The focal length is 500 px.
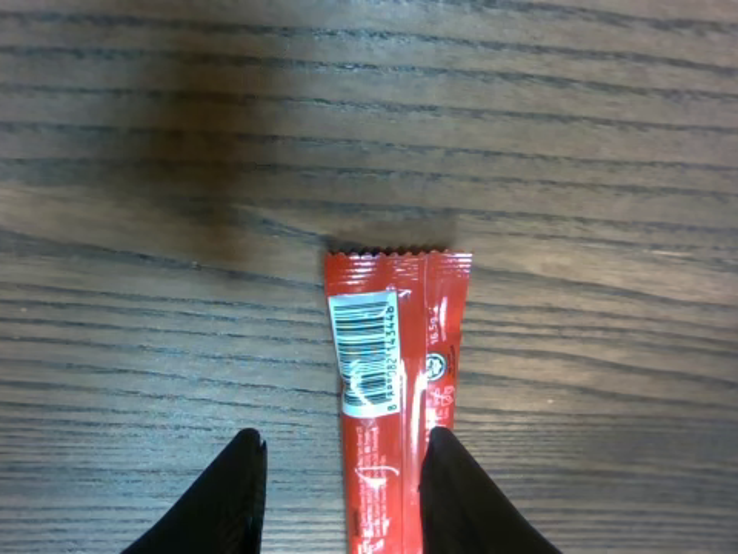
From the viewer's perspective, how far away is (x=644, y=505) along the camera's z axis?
176 millimetres

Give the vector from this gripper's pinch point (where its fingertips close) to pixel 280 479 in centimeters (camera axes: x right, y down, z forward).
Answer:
(-1.8, 2.3, 4.3)

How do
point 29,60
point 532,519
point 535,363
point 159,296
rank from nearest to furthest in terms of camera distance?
point 29,60
point 159,296
point 535,363
point 532,519

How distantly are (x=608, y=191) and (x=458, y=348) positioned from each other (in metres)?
0.054

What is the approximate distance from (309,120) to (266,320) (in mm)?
47

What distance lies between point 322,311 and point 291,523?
0.227 ft

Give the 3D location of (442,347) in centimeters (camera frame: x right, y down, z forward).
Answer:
(1.8, 1.7, 12.4)

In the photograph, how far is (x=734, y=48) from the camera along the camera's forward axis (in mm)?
121

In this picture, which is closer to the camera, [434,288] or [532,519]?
[434,288]

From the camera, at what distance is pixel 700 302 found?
147 millimetres

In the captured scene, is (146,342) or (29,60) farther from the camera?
(146,342)

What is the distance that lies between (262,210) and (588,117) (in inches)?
3.08

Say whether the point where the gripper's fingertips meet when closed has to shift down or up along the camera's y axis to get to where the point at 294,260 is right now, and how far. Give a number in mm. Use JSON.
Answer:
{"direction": "up", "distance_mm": 38}

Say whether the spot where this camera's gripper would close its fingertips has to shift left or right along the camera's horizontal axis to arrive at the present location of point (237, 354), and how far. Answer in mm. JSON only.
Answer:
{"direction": "left", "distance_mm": 25}

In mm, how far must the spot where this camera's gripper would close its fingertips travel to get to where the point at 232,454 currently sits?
22

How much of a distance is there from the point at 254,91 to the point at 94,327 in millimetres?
64

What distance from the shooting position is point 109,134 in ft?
0.318

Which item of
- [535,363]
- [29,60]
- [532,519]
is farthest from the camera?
[532,519]

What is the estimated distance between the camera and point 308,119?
0.344ft

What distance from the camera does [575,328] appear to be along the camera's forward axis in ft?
0.462

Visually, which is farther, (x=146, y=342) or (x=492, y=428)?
(x=492, y=428)

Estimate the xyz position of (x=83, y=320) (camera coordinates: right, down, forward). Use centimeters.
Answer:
(-6.5, 1.0, 10.9)

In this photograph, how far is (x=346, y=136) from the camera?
4.25 inches

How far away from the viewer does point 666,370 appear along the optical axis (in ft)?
0.506

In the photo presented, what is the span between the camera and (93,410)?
11.8cm

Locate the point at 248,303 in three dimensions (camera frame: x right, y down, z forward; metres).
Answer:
(-0.029, 0.006, 0.117)

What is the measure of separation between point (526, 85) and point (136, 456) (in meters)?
0.131
